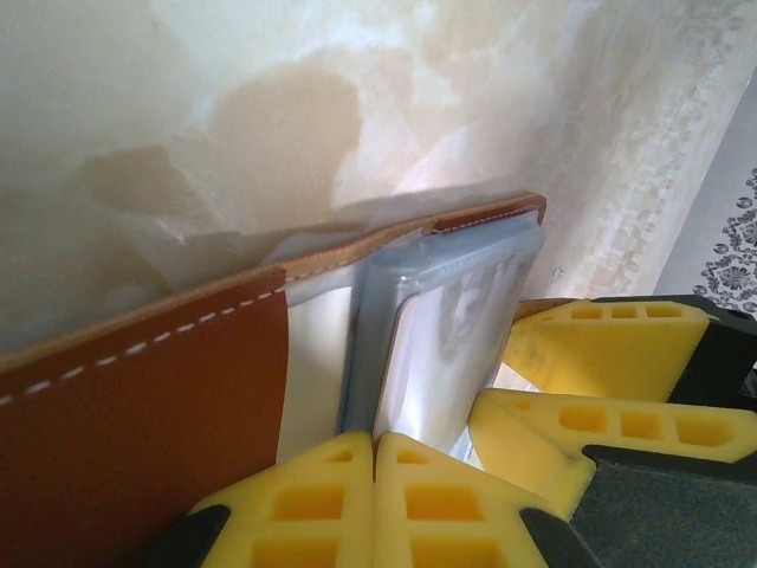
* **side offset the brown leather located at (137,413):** left: 1.1 in
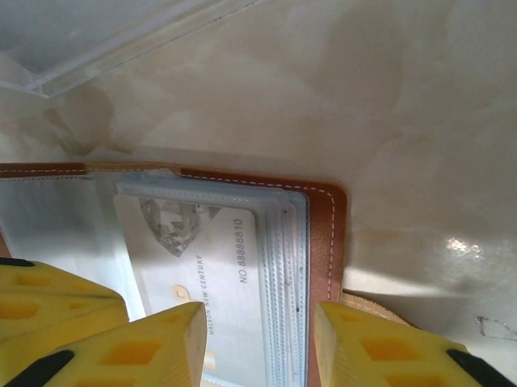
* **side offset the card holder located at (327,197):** right: 0.8 in
